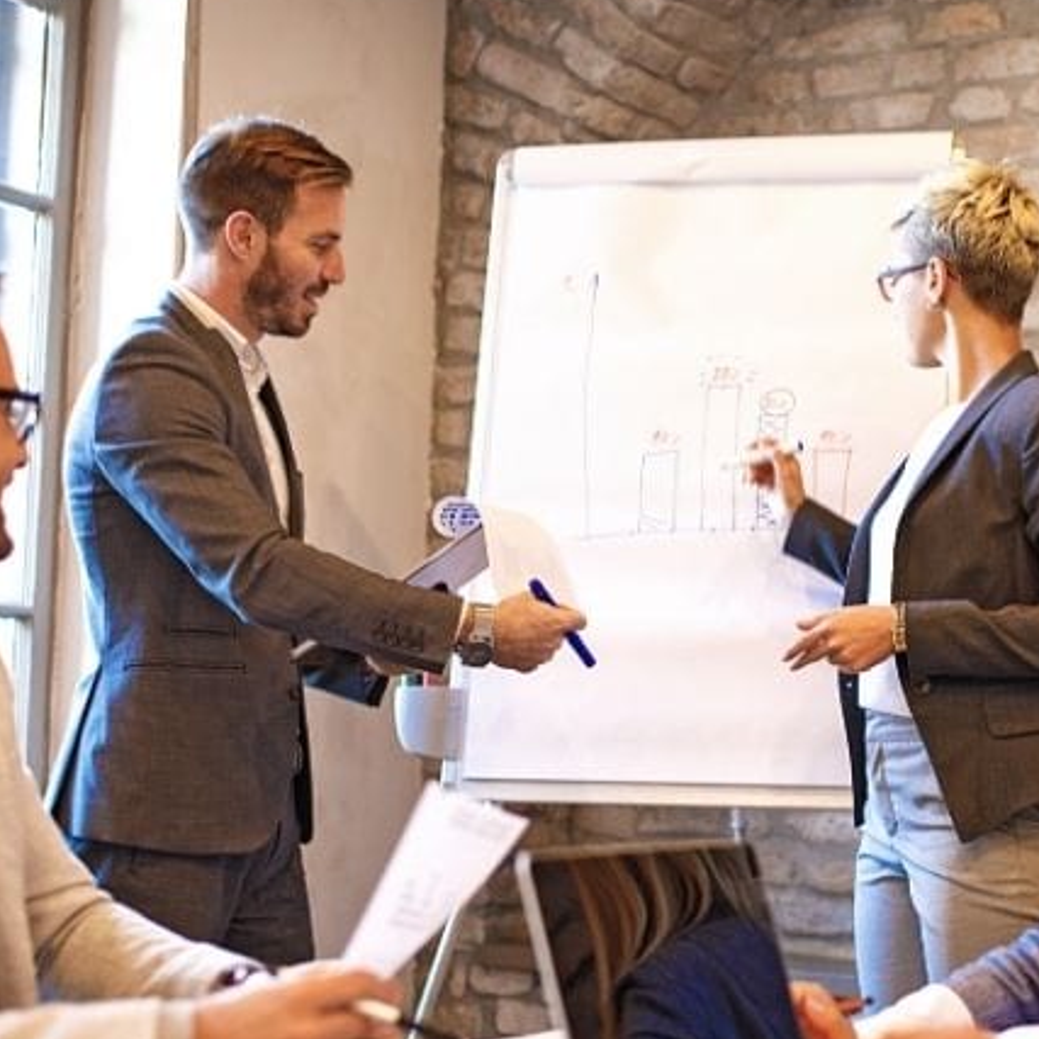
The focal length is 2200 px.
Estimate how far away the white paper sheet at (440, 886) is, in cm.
151.9
